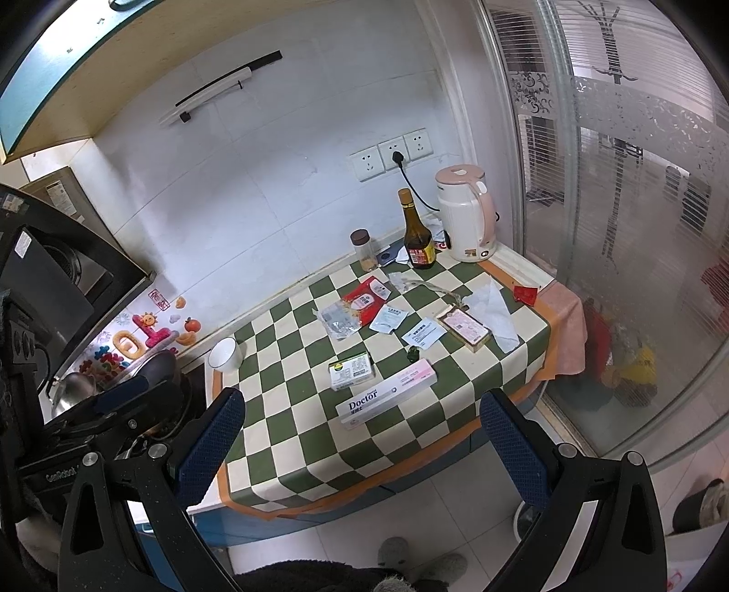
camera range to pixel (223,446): 80 mm
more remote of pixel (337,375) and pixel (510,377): pixel (337,375)
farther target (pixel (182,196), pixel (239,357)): pixel (239,357)
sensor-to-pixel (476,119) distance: 407 mm
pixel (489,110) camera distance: 402 mm
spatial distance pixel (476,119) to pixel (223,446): 583 mm
